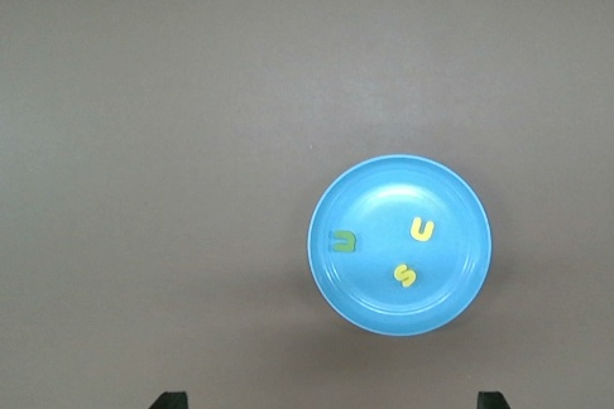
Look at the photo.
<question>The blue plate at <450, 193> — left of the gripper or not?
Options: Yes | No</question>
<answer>No</answer>
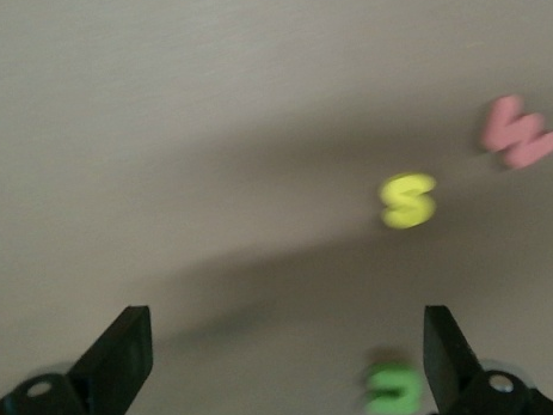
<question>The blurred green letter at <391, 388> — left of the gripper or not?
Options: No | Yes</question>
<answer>No</answer>
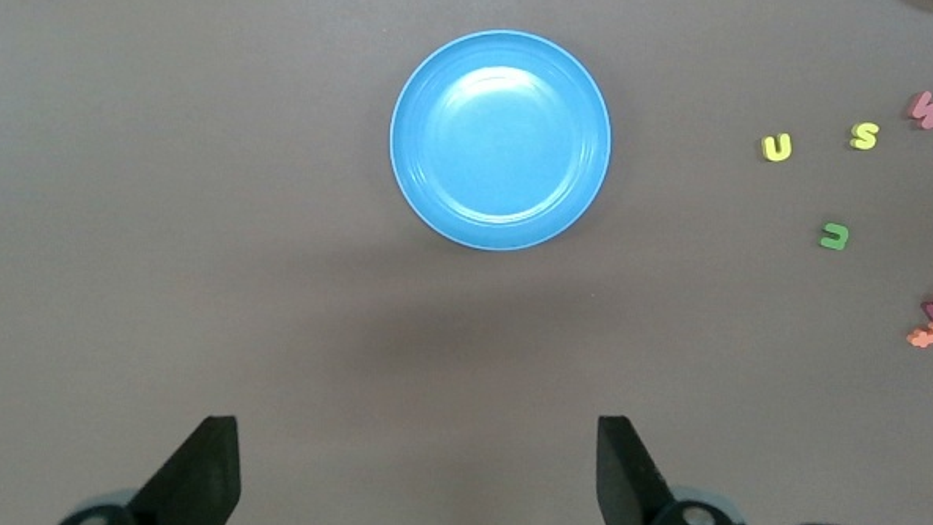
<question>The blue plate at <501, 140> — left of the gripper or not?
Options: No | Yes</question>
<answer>No</answer>
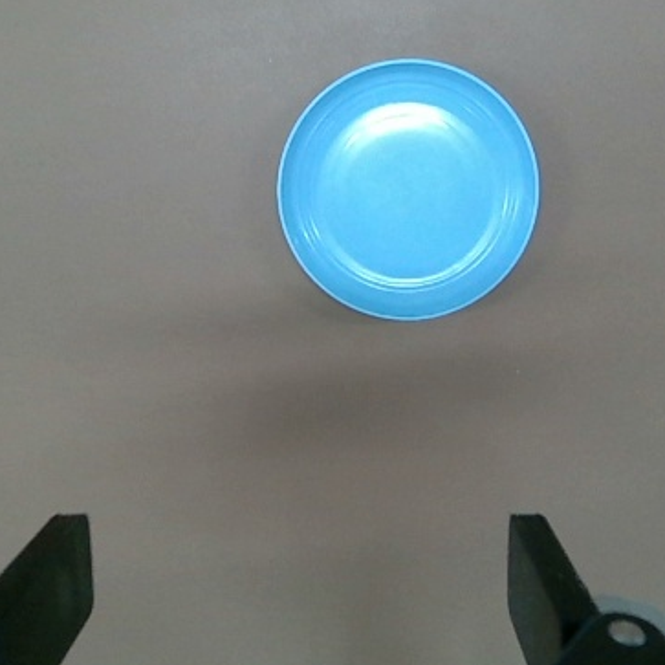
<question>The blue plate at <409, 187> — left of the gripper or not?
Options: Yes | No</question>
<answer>No</answer>
